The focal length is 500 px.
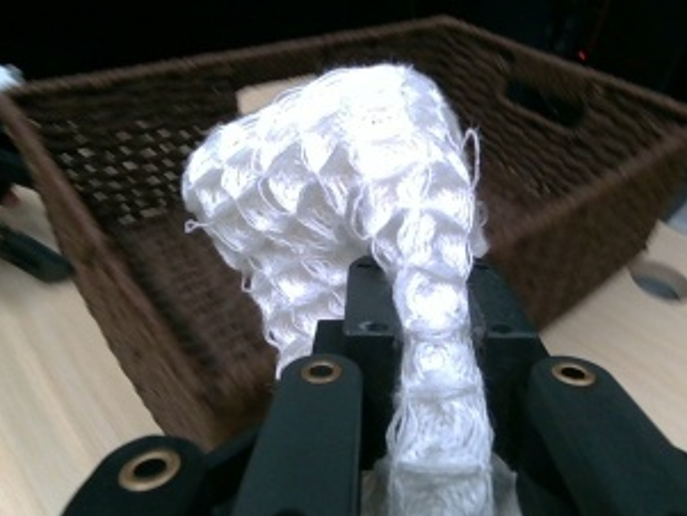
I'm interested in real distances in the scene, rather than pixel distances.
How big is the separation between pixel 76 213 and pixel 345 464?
0.654 ft

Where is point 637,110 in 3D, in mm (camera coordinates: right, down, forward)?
(215, -108, 350)

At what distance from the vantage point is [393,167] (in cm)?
9.5

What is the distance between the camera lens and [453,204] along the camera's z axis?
9.2 cm

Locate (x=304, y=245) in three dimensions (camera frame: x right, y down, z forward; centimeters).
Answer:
(-0.9, -0.3, 12.3)

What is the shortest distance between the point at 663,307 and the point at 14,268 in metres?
0.480

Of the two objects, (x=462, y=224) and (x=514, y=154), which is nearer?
(x=462, y=224)

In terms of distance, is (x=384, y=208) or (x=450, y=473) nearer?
(x=450, y=473)

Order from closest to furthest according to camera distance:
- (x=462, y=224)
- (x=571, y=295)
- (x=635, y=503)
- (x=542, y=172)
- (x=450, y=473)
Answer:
(x=635, y=503) → (x=450, y=473) → (x=462, y=224) → (x=571, y=295) → (x=542, y=172)

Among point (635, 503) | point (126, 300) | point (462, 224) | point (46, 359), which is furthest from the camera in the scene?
point (46, 359)

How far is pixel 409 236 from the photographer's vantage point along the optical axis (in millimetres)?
90

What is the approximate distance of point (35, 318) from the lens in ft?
1.084

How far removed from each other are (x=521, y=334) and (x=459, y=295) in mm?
13

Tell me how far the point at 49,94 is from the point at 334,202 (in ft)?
0.933

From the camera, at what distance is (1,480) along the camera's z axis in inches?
9.98

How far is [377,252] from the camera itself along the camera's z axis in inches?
3.66

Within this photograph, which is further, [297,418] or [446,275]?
[446,275]

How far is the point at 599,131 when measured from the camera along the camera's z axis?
14.90 inches

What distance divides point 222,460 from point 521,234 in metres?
0.186

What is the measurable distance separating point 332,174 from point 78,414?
24.9cm

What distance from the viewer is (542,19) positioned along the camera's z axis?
1422 mm

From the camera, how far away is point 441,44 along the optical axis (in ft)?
1.583

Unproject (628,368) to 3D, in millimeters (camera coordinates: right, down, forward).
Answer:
(191, 74, 322)
